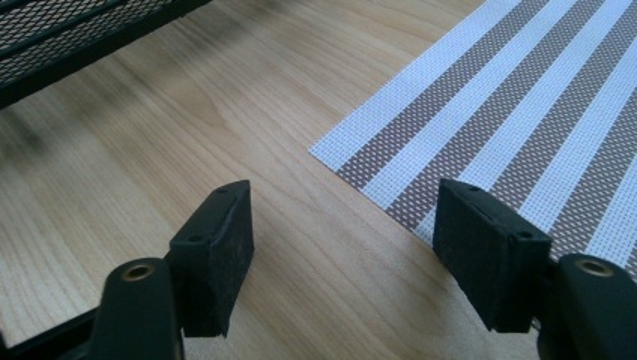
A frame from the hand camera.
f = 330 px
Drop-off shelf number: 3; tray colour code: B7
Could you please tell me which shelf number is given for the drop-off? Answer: The drop-off shelf number is 3.
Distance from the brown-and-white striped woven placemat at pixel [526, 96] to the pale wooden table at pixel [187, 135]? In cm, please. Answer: 14.4 cm
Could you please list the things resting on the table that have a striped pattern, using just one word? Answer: Placemat
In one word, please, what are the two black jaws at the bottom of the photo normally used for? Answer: Gripping
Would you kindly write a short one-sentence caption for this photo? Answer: A black gripper hovers over a wood-grain surface with a striped woven mat and a black mesh object nearby.
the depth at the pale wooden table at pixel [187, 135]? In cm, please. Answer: 12.7 cm
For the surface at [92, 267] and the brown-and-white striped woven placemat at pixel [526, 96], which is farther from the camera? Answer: The brown-and-white striped woven placemat at pixel [526, 96]
